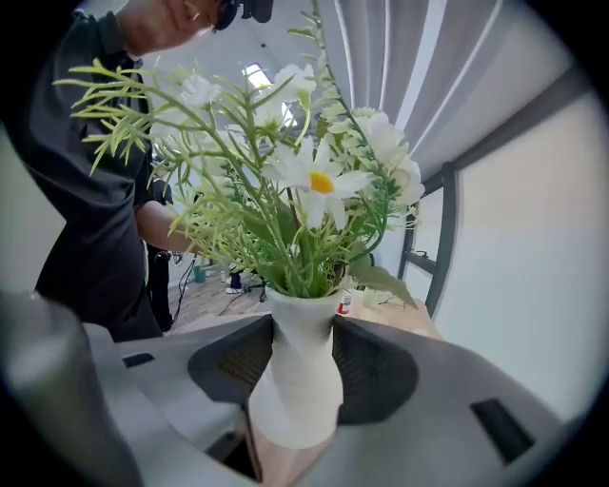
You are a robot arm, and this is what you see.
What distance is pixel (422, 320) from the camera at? 55 cm or so.
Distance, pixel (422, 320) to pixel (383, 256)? About 136 cm apart.
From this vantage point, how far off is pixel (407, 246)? Somewhere near 161 cm.
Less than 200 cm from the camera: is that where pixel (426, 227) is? Yep
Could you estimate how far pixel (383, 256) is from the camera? Approximately 179 cm.
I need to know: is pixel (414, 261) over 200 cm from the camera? Nope
